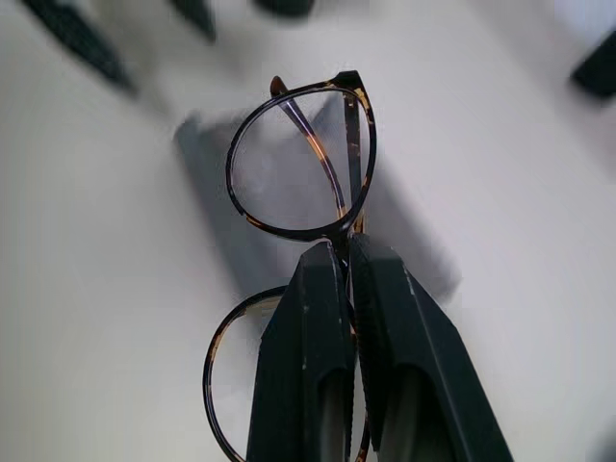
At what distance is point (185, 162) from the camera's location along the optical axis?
0.236m

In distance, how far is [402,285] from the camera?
0.230 feet

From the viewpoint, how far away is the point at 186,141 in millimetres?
243

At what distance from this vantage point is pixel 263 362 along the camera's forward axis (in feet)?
0.209

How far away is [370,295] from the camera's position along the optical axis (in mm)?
69

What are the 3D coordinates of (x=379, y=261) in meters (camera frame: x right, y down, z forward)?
(0.015, 0.006, 0.075)

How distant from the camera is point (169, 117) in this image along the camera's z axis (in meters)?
0.246

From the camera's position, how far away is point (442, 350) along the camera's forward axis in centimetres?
6.2

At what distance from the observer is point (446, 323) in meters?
0.066

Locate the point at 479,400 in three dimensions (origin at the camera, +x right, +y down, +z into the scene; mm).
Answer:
(27, 26, 57)

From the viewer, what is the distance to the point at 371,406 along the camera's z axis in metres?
0.068
